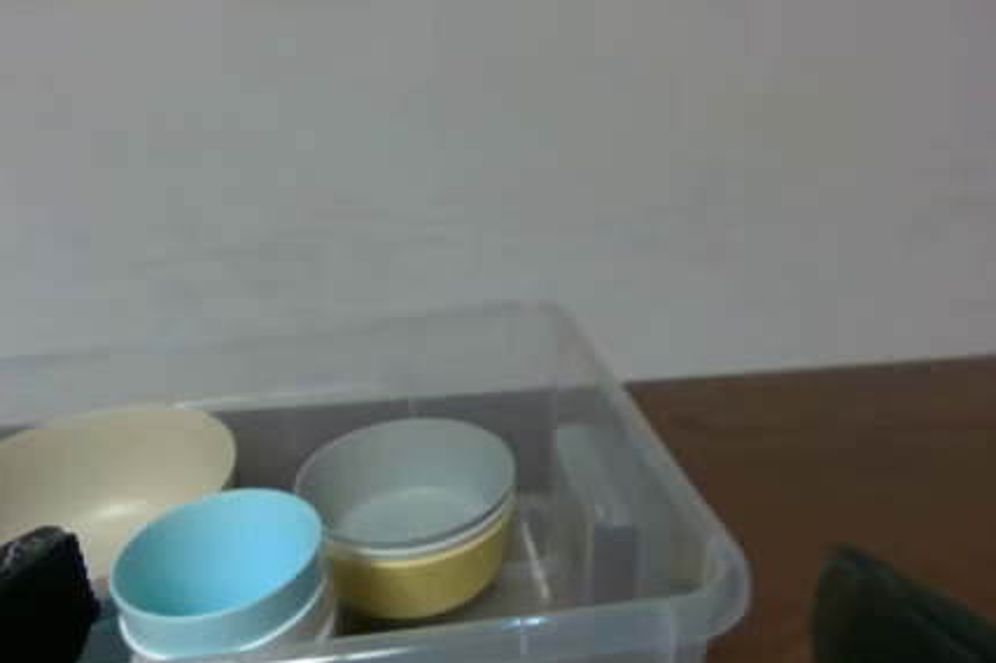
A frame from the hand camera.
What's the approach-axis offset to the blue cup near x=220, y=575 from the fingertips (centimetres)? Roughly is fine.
Approx. 16 cm

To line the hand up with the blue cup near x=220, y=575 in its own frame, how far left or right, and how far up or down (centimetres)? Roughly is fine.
9 cm left / 14 cm down

